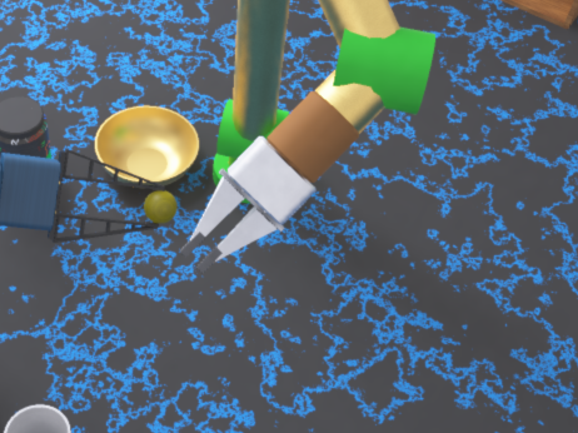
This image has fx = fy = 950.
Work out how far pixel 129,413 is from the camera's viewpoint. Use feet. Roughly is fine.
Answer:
4
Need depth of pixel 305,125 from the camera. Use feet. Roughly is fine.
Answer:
3
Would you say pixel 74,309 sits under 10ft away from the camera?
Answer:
yes
